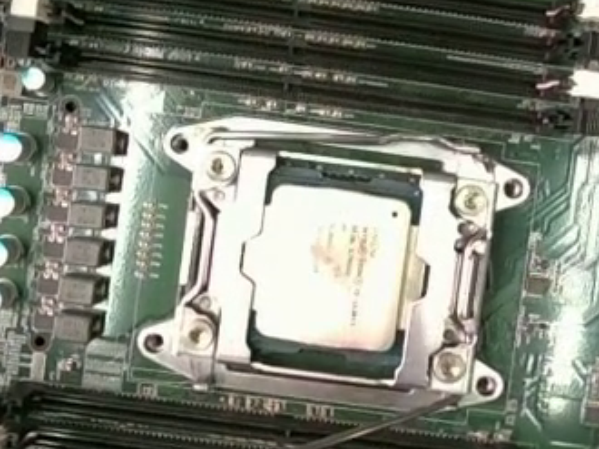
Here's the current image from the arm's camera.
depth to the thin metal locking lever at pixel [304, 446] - 20.0 centimetres
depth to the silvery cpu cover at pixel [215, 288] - 19.8 centimetres
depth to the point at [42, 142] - 20.4 centimetres
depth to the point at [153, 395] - 20.7 centimetres
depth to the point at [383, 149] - 19.9 centimetres
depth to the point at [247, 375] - 20.5 centimetres
